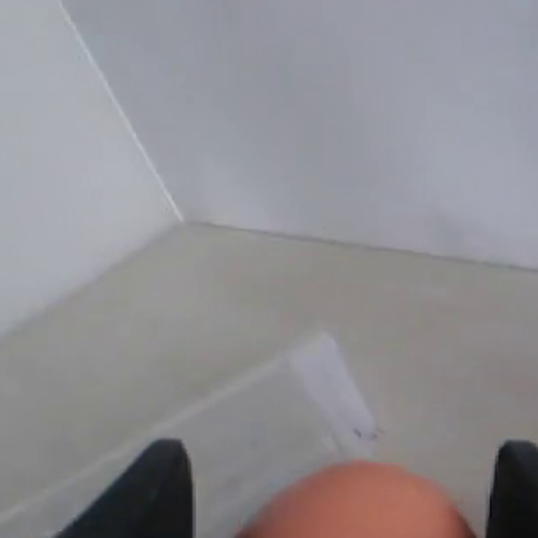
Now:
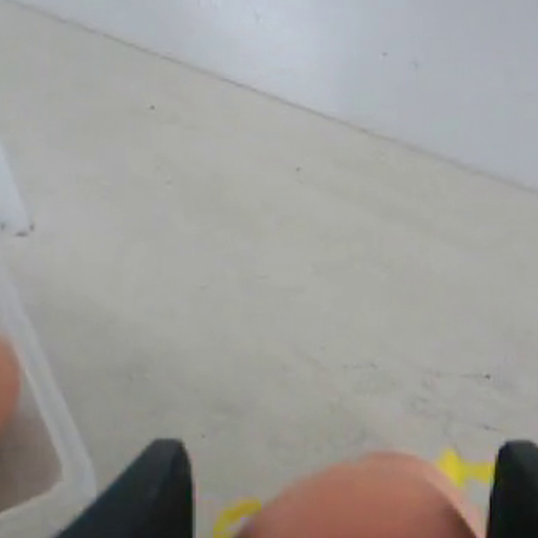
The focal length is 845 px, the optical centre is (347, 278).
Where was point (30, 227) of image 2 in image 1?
[377, 430]
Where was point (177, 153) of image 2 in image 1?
[477, 341]
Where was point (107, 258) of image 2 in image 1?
[445, 445]
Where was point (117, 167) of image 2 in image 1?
[432, 364]
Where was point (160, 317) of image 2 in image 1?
hidden
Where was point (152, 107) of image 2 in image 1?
[446, 304]
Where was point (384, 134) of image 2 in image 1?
out of view
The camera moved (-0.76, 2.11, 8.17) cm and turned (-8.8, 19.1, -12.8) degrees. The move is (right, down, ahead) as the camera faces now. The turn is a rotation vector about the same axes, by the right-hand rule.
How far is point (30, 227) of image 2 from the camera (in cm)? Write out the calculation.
Match in image 1: (377, 430)
Lens distortion: small
Without the rotation = (377, 430) rotated by (8.8, -19.1, 12.8) degrees = (70, 273)
Parallax in y = 273 - 227 = 46 px
Pixels from centre = 273 - 278 = -5 px
Depth = (focal length * move down - pixels from centre * move ahead) / parallax = (845 * 2.11 - (-5) * 8.17) / 46 = (1782.95 - (-40.85)) / 46 = 1823.8 / 46 = 39.6 cm
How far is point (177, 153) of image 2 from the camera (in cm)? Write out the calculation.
Match in image 1: (477, 341)
Lens distortion: small
Without the rotation = (477, 341) rotated by (8.8, -19.1, 12.8) degrees = (192, 206)
Parallax in y = 206 - 153 = 53 px
Pixels from centre = 206 - 278 = -72 px
Depth = (focal length * move down - pixels from centre * move ahead) / parallax = (845 * 2.11 - (-72) * 8.17) / 53 = (1782.95 - (-588.24)) / 53 = 2371.19 / 53 = 44.7 cm
